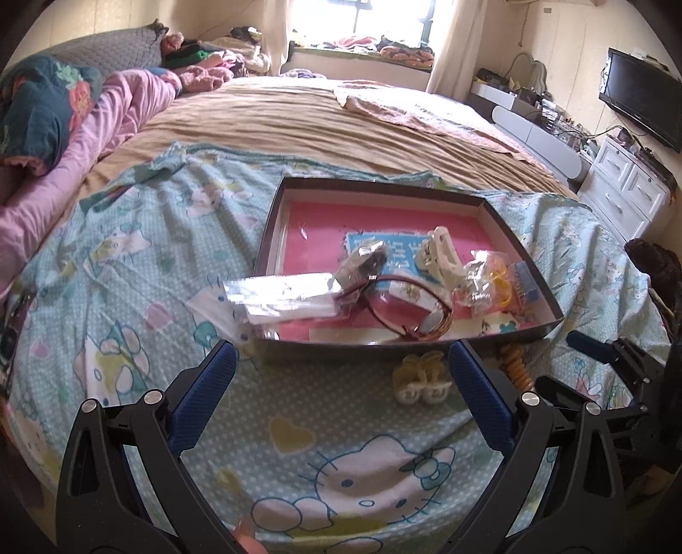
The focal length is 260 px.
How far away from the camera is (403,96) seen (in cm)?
110.4

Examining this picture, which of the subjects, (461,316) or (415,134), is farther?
(415,134)

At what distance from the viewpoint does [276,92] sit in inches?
35.61

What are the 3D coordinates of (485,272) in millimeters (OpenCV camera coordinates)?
(152, 1, 247)

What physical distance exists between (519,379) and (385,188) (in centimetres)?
27.7

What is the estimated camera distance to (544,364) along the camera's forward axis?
20.5 cm

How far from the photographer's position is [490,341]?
186 millimetres

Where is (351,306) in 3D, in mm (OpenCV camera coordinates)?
(9, 28, 213)

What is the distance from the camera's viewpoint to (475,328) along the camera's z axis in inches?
9.01

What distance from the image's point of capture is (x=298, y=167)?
40.8 centimetres

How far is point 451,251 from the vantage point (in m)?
0.260

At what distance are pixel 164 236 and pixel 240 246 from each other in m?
0.114

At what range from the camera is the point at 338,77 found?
7.087 feet

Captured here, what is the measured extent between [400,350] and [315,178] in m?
0.236

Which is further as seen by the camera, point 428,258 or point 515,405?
point 428,258

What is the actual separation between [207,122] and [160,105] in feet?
1.301

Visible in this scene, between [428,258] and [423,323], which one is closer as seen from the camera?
[423,323]

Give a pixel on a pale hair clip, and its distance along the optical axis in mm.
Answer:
[419, 379], 170 mm
